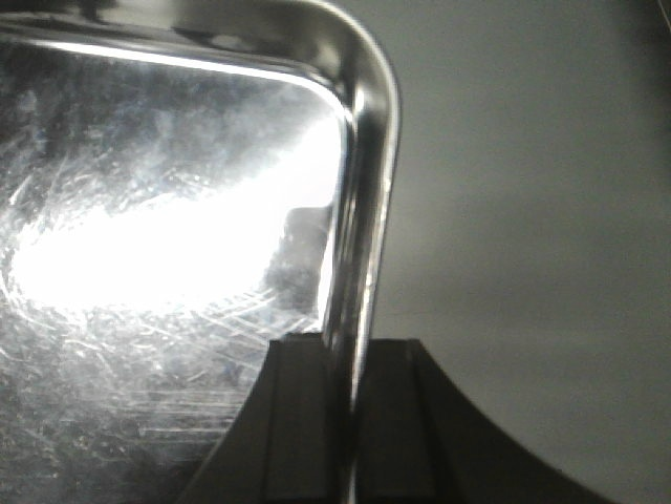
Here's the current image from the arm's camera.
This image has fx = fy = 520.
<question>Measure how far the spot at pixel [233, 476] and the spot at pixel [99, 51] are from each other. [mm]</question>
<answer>Approx. 125mm.</answer>
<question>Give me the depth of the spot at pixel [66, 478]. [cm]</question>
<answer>Approx. 13.9cm.</answer>
